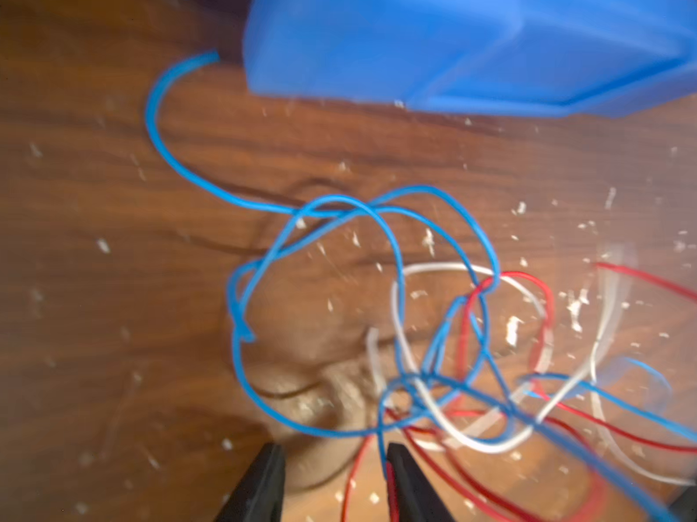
Question: The blue bin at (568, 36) — left of the gripper or not?
Answer: No

Question: Which vertical way does the arm shift, in its camera's picture, to aim straight at the blue bin?
Answer: Shift up, then it points at the blue bin.

Question: By how much should the gripper move forward to bring its tips level with the blue bin?
Answer: 0.013 meters from the fingertips.

